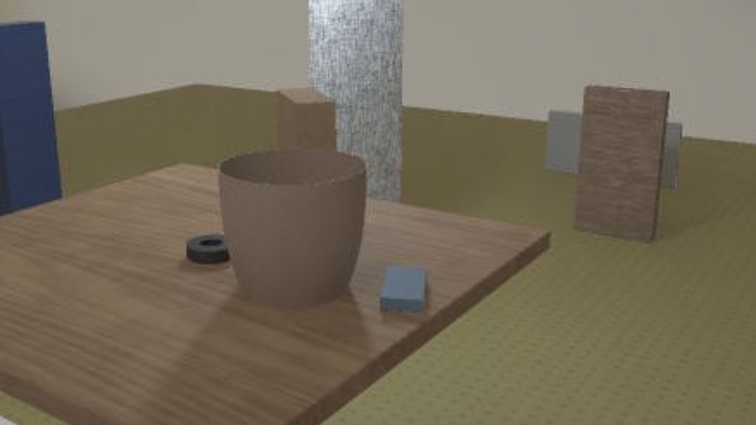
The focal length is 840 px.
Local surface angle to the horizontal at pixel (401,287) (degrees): 0°
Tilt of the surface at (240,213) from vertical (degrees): 2°
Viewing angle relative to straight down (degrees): 72°
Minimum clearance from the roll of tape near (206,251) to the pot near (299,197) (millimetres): 56 mm
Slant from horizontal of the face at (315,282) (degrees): 75°
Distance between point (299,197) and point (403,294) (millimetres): 177 mm
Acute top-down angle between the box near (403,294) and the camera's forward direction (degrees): 6°
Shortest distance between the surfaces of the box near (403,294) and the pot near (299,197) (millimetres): 39 mm
